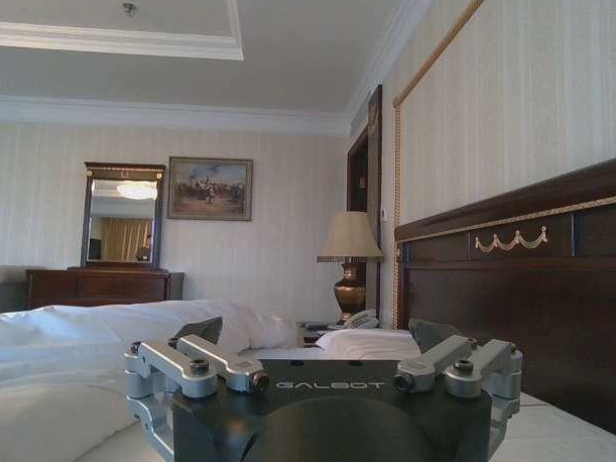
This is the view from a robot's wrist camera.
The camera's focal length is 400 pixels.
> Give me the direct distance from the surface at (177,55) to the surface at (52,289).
199.7 centimeters
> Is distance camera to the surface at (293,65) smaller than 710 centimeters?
Yes
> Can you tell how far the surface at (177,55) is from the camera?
274.7 centimeters
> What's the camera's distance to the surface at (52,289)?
297.2 centimeters
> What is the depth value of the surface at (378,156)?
262.5 centimeters
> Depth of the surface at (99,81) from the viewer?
312.9 centimeters
